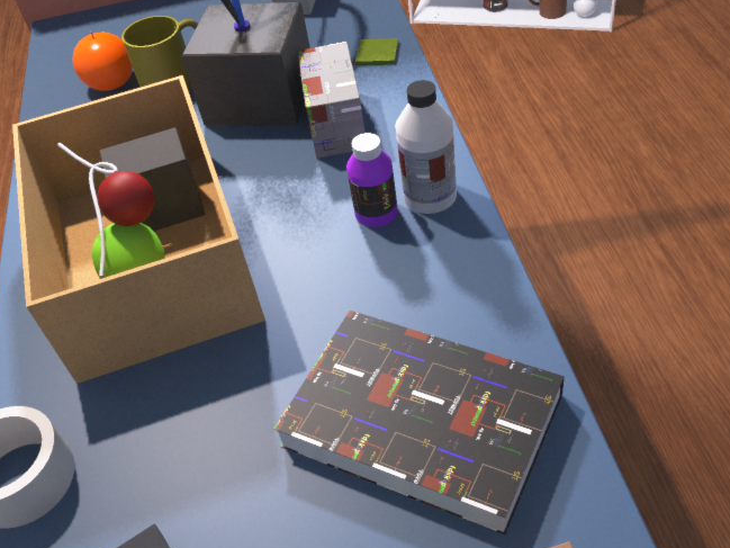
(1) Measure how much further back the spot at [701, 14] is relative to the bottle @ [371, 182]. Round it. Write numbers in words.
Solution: one hundred fifty-one centimetres
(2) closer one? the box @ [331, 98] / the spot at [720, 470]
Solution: the box @ [331, 98]
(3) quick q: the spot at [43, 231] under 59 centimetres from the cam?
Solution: no
